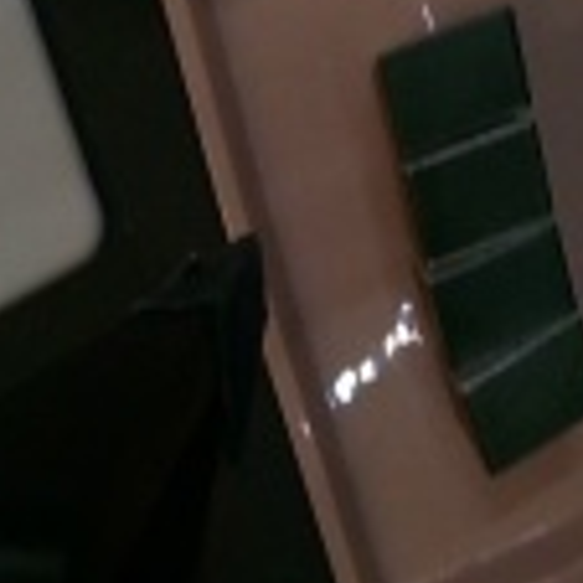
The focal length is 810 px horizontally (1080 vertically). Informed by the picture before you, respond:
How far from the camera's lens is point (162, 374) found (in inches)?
3.95

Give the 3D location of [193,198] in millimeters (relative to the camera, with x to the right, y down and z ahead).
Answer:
(-29, -21, 244)

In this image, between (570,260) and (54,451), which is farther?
(570,260)

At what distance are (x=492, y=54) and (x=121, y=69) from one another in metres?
0.109

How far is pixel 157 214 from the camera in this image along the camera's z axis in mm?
244

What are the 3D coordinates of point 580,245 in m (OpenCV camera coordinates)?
(0.092, -0.011, 0.250)

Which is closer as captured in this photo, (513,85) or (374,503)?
(513,85)

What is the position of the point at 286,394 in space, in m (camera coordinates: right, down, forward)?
(-0.001, 0.023, 0.248)

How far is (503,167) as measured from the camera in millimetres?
230

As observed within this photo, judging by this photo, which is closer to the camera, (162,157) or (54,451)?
(54,451)

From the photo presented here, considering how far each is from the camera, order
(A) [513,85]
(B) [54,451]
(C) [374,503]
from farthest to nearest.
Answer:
1. (C) [374,503]
2. (A) [513,85]
3. (B) [54,451]

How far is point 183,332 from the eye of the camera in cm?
10.9

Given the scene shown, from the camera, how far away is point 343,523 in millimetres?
252

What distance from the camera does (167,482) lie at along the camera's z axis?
0.102m

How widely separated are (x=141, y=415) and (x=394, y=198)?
0.536 feet

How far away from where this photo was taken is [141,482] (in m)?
0.093

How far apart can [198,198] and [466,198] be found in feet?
0.260

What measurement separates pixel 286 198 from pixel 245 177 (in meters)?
0.014

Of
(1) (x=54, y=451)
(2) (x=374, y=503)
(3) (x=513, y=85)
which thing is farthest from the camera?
(2) (x=374, y=503)

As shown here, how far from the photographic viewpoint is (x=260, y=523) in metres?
0.256

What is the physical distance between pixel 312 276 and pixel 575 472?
3.87 inches

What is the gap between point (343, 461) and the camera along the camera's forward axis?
0.255 m
